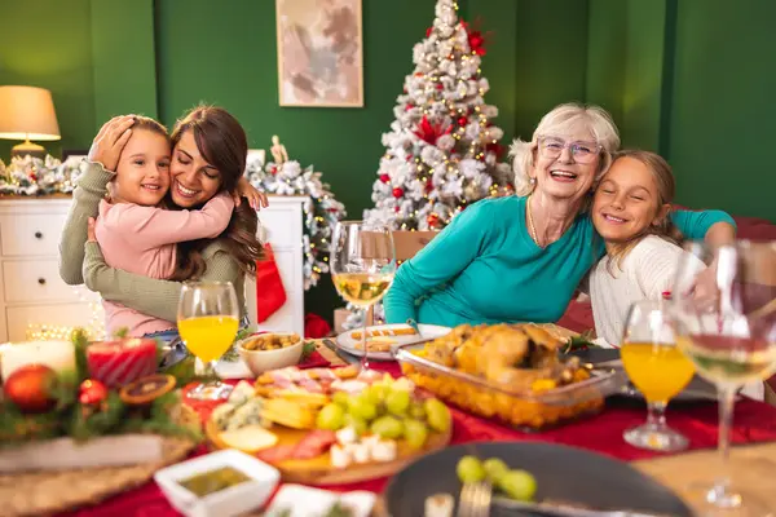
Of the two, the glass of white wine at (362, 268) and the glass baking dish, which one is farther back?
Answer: The glass of white wine.
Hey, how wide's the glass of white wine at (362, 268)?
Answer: 0.098 m.
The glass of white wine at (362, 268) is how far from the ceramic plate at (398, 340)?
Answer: 0.184 m.
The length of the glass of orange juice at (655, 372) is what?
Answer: 0.188 m.
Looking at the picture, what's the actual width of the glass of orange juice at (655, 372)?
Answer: 0.082 m.
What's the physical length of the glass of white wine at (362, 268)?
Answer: 0.234 m.
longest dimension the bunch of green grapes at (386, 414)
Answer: 0.158 m.
